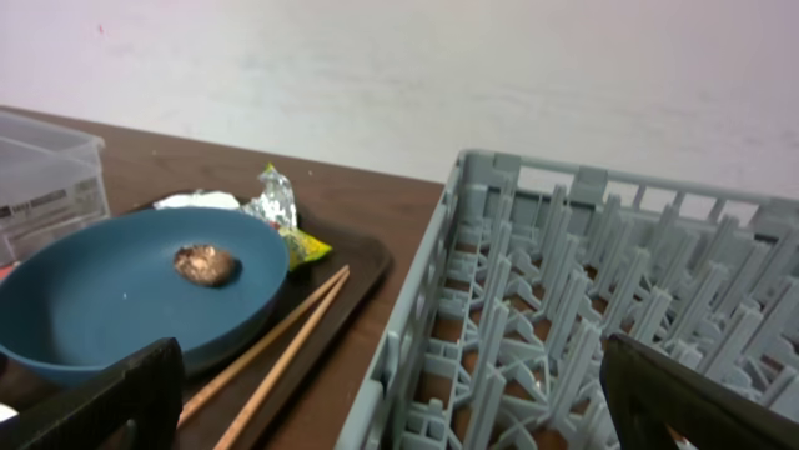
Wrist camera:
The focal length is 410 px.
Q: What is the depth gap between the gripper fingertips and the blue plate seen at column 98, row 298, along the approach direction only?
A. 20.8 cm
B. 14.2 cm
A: A. 20.8 cm
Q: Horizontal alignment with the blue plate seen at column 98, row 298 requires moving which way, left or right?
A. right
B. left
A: B. left
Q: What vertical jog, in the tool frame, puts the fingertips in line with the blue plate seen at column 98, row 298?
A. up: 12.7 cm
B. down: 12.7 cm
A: B. down: 12.7 cm
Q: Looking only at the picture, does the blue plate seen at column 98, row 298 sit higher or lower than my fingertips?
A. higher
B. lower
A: A. higher
